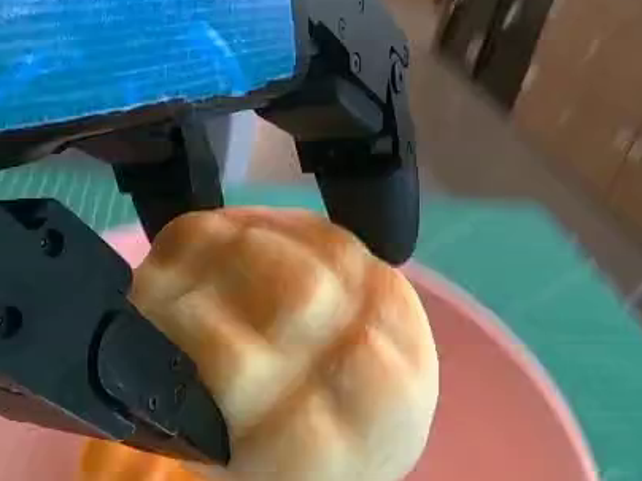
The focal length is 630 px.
Looking from the camera, how much further away is the spot at (558,15) than the spot at (162,72) in meters? 2.11
Say which is more distant from the camera: the spot at (458,43) or the spot at (307,480). spot at (458,43)
From the camera's point of view, is the spot at (480,137) more than 1 m away? Yes.
depth of the spot at (529,188)
Report lengths in meters. 1.84
